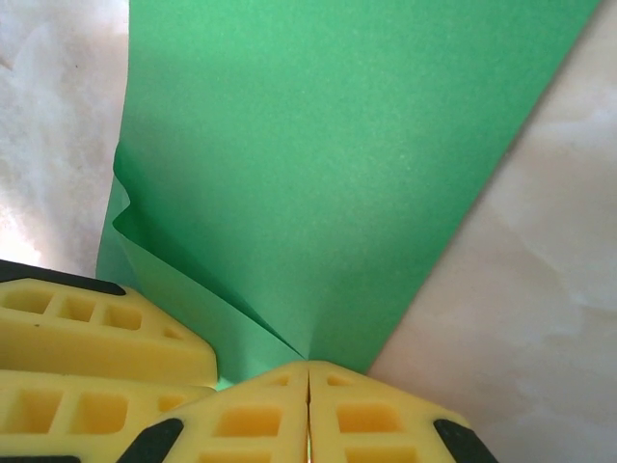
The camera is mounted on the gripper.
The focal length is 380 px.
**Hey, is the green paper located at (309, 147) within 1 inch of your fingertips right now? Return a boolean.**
False

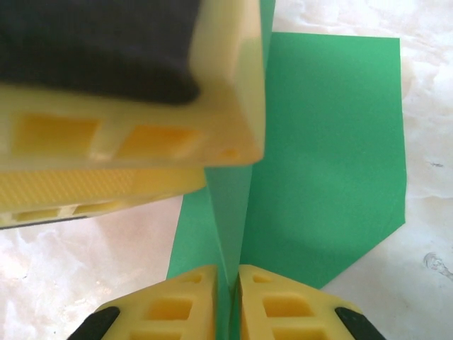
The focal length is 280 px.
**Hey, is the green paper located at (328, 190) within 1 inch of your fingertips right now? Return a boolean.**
False

